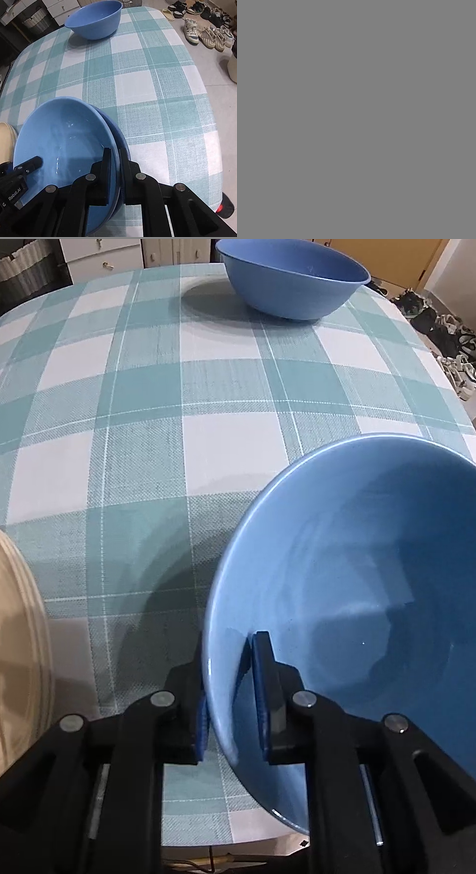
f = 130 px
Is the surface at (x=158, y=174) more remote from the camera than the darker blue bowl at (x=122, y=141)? yes
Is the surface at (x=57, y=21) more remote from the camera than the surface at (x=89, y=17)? yes
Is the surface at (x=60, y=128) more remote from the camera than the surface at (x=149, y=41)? no
